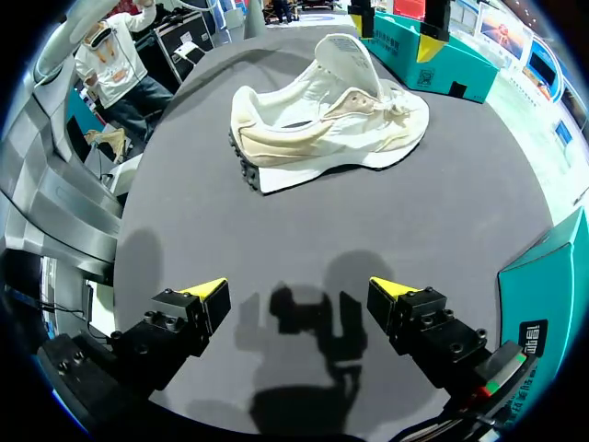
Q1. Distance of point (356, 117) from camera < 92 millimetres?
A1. nope

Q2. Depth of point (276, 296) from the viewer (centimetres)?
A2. around 19.3 centimetres

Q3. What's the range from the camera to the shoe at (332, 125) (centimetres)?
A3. around 17.1 centimetres

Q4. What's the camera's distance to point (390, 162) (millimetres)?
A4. around 233 millimetres

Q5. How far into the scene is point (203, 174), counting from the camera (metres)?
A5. around 0.273 metres

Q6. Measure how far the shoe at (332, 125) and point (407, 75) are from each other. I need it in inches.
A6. around 13.2 inches

